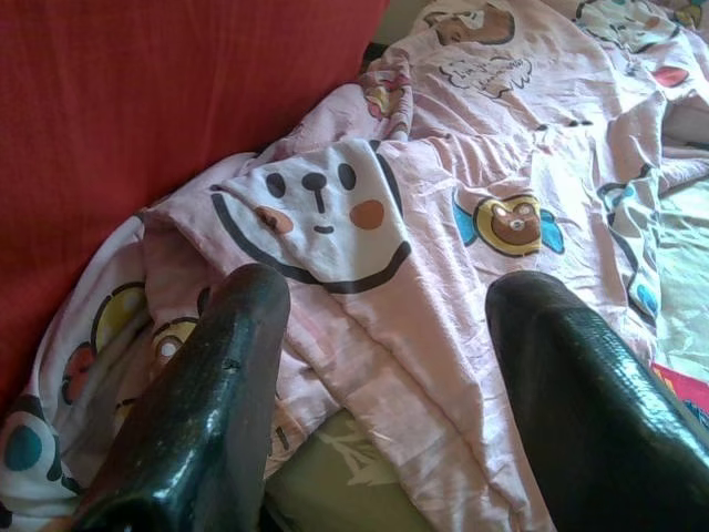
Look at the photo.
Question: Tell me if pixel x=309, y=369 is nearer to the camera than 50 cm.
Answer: yes

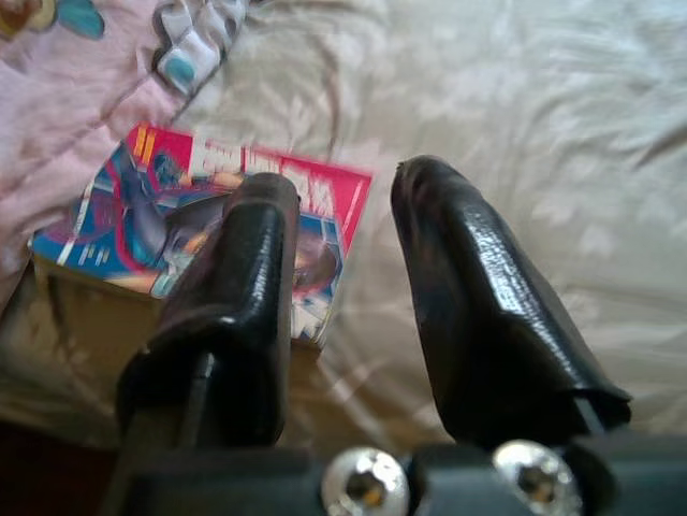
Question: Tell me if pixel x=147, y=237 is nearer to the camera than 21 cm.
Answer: no

